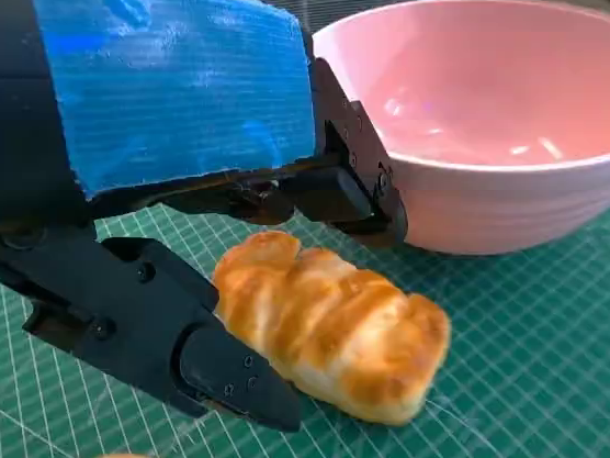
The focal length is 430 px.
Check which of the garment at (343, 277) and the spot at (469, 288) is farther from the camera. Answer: I can't tell, because I don't see any garment.
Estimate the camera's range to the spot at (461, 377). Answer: ~18.9 centimetres
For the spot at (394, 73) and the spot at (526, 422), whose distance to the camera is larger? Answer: the spot at (394, 73)
